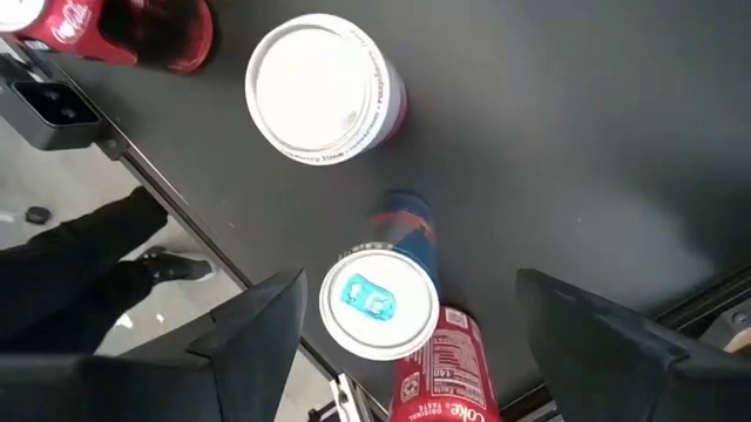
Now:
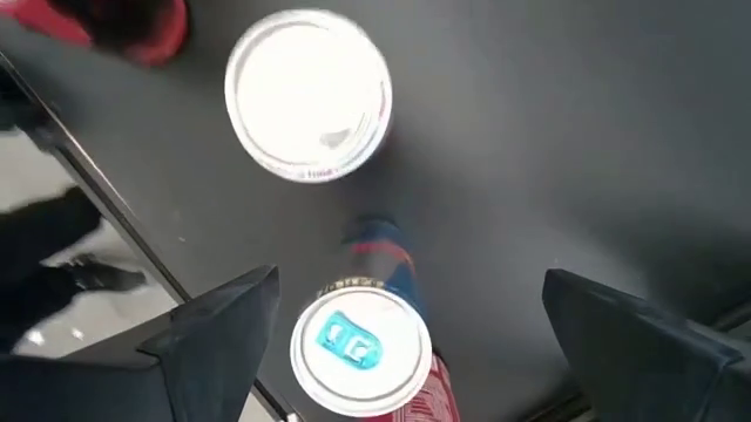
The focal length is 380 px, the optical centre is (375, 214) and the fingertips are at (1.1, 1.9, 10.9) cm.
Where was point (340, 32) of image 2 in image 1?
[338, 31]
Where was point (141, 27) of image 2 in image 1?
[176, 43]
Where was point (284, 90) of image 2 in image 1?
[294, 87]
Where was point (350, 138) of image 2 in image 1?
[354, 124]
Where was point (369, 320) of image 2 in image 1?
[383, 279]
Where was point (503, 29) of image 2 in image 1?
out of view
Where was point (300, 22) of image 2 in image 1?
[304, 26]
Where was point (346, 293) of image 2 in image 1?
[362, 256]
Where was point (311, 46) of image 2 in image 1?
[313, 46]
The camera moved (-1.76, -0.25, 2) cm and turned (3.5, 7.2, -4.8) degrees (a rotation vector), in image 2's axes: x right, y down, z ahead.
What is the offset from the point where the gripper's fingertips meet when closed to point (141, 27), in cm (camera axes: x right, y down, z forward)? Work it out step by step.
Match in image 1: (176, 43)
Lens distortion: small, but the parallax is too slight for a reliable depth
Depth ≈ 21.3 cm
Right of the camera ≈ -13.3 cm
Down from the camera ≈ -10.6 cm
From the fingertips = (right, down, depth) - fingertips = (-13.3, -10.6, 21.3) - (1.1, 1.9, 10.9) = (-14.4, -12.5, 10.4) cm
Between the fingers? no
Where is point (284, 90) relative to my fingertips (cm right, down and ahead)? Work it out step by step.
Match in image 1: (294, 87)
Lens distortion: small
With the camera's turn undone = (294, 87) rotated by (-3.5, -7.2, 4.8) degrees = (255, 100)
Shift in x = 255 - 284 = -29 px
Pixels from centre = 255 - 375 = -120 px
Depth = (focal length · move right - pixels from centre · move ahead) / shift = (380 · (-1.76) - (-120) · 2) / (-29) = (-668.8 - (-240)) / (-29) = -428.8 / (-29) = 14.8 cm
Right of the camera = (x - centre x) · depth / focal length = (284 - 375) · 14.8 / 380 = -3.5 cm
Down from the camera = (y - centre y) · depth / focal length = (90 - 214) · 14.8 / 380 = -4.8 cm
From the fingertips = (right, down, depth) - fingertips = (-3.5, -4.8, 14.8) - (1.1, 1.9, 10.9) = (-4.6, -6.7, 3.9) cm
Between the fingers? no
